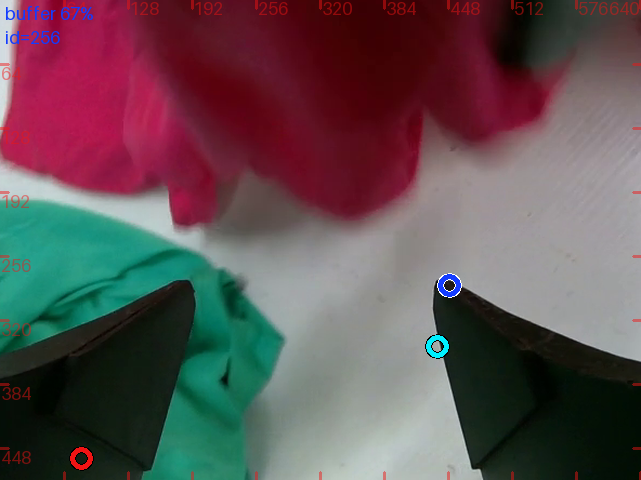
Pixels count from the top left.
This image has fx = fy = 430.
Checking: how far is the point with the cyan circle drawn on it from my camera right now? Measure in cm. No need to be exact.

~21 cm.

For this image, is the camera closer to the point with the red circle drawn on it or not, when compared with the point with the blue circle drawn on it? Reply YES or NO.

YES.

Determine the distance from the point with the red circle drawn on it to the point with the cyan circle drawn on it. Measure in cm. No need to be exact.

~17 cm.

